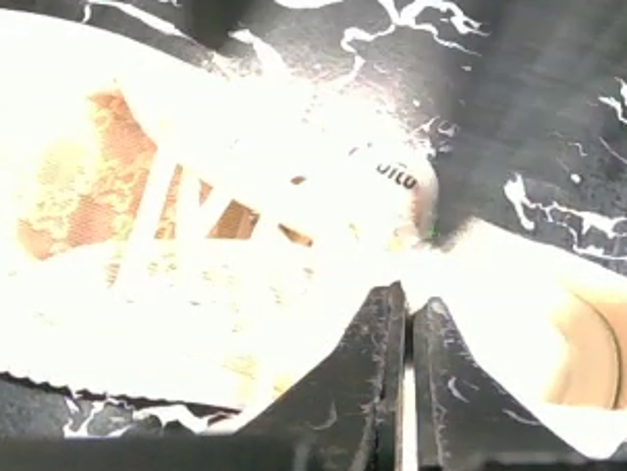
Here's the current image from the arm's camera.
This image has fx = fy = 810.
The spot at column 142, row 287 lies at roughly 20.3cm from the camera.
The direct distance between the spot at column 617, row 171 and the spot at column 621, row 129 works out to 1.9cm.
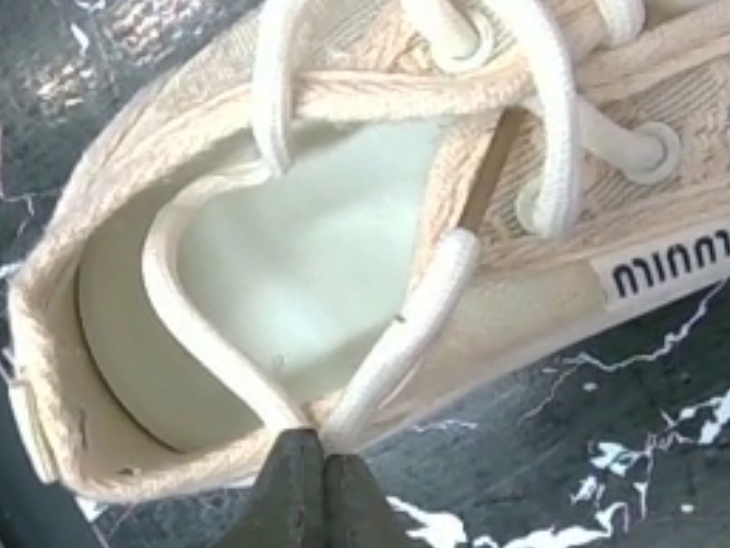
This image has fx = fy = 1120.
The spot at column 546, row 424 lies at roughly 23.3cm from the camera.
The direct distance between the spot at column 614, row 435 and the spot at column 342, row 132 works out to 9.9cm.
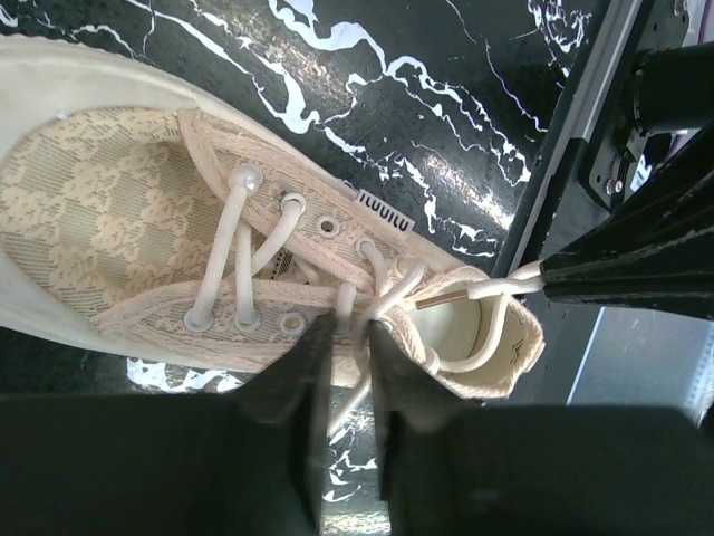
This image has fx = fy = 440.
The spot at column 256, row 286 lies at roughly 14.1cm from the camera.
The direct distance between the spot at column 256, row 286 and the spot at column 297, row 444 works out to 7.1cm.
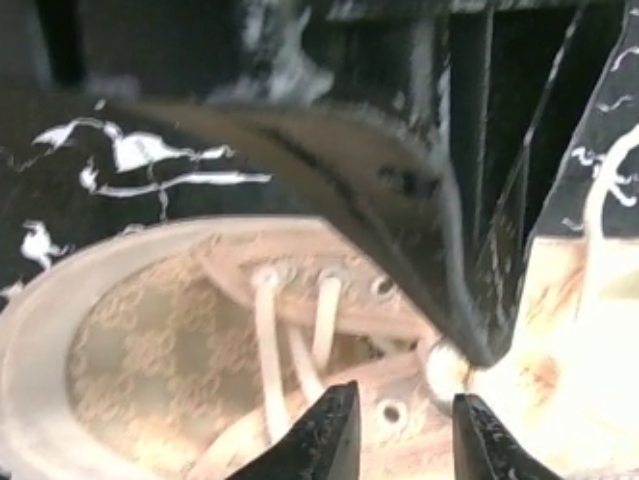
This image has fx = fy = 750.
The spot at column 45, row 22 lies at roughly 7.4cm from the camera.
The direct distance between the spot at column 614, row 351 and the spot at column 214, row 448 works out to 12.3cm.
